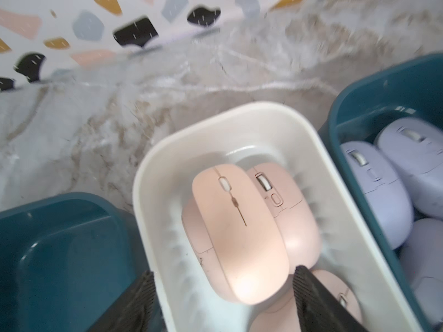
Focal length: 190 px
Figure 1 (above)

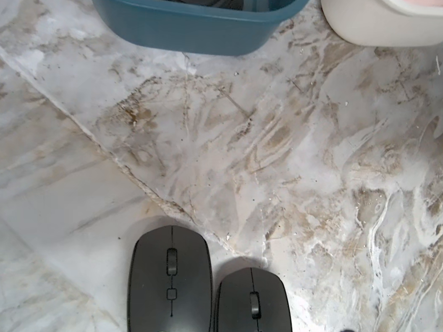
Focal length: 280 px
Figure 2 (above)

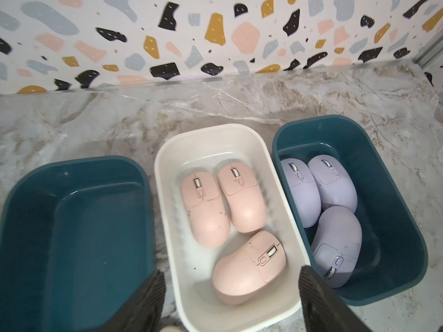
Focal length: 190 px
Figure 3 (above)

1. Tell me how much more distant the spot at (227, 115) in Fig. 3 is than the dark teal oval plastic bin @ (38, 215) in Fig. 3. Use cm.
10.9 cm
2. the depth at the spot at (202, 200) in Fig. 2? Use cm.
21.6 cm
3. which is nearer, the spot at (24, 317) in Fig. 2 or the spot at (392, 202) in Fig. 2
the spot at (24, 317) in Fig. 2
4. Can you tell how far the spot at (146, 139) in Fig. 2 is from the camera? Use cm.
21.4 cm
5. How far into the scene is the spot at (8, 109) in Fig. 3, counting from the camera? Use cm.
35.1 cm
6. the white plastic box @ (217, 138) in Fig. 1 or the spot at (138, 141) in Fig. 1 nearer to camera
the white plastic box @ (217, 138) in Fig. 1
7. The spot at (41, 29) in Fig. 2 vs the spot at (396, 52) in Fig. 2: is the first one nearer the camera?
yep
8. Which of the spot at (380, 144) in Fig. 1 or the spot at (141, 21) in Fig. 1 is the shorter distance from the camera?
the spot at (380, 144) in Fig. 1
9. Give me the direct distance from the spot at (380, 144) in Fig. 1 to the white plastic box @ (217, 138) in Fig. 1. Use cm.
16.2 cm
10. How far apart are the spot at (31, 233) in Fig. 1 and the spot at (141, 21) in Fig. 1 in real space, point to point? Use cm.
26.1 cm
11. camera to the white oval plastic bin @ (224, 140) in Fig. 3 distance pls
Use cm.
29.9 cm
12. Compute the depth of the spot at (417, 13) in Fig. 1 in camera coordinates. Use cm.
25.5 cm
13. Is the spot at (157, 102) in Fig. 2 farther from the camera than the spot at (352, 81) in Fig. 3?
nope
